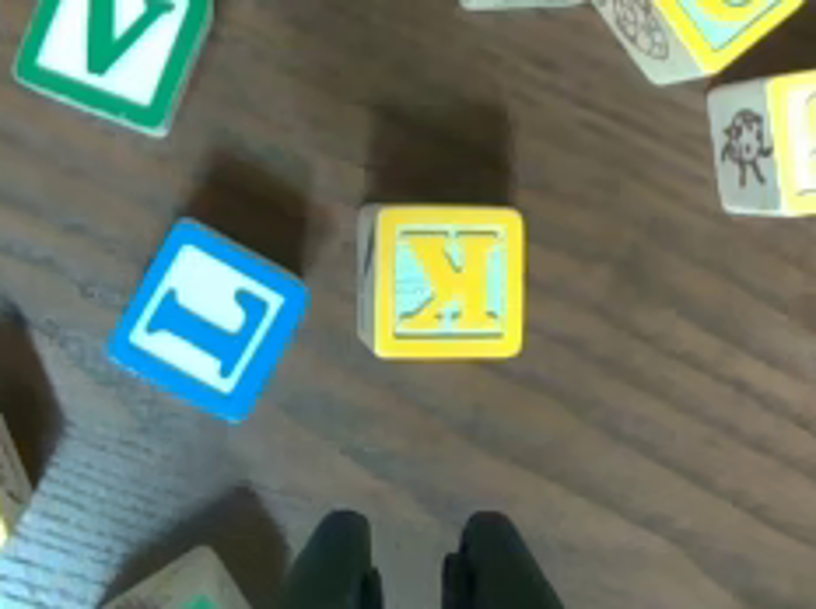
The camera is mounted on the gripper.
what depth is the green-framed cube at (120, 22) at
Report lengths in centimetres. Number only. 21.8
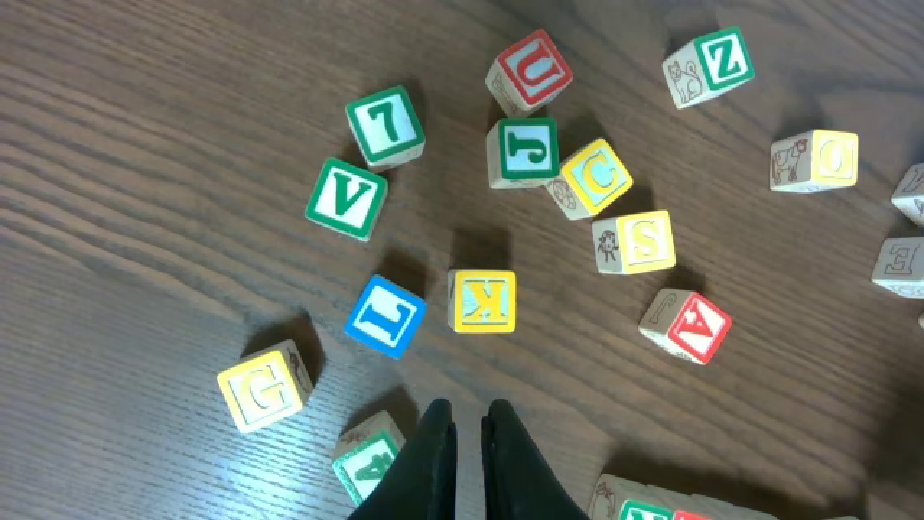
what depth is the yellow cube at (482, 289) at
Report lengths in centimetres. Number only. 22.7
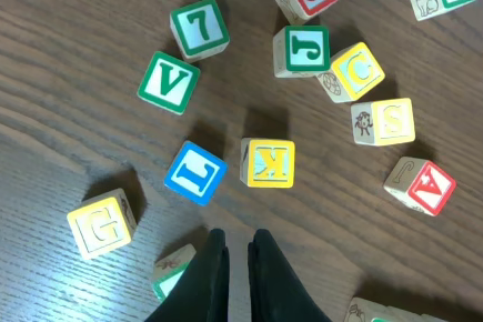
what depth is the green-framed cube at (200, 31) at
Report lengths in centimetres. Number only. 22.3
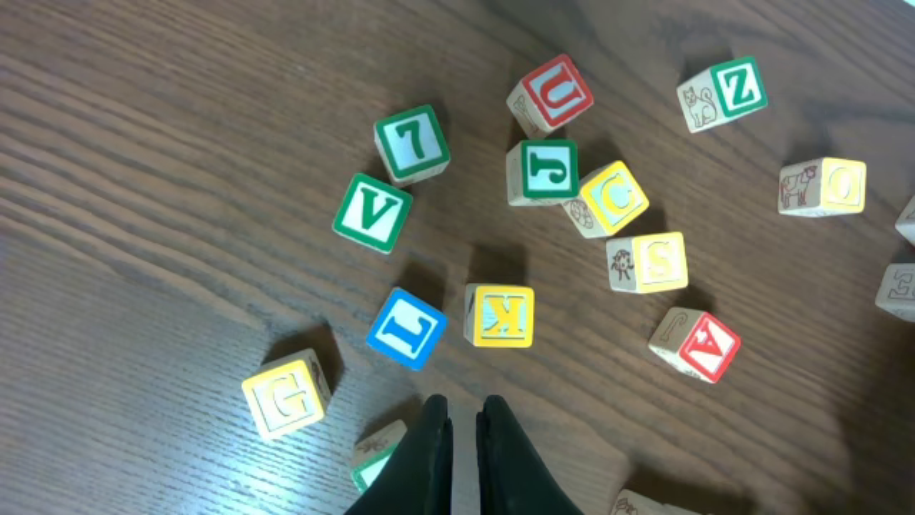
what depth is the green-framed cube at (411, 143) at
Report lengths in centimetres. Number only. 22.4
